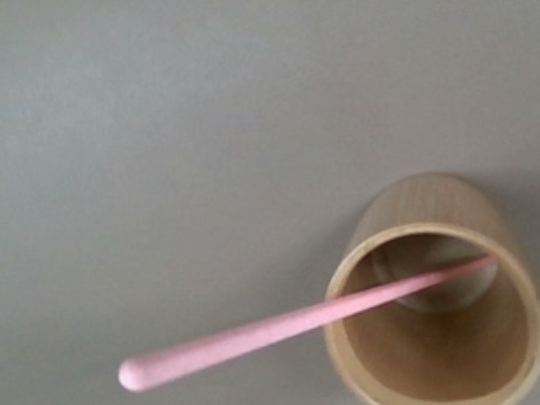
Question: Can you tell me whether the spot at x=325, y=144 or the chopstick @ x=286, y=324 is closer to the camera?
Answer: The chopstick @ x=286, y=324

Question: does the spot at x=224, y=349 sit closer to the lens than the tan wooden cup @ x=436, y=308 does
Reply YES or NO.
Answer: YES

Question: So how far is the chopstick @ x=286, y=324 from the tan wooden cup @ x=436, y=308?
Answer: ~151 millimeters

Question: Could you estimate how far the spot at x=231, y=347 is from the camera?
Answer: ~208 millimeters

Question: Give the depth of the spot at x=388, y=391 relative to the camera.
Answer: ~264 millimeters

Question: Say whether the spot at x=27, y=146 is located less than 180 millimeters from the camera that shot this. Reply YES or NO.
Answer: NO

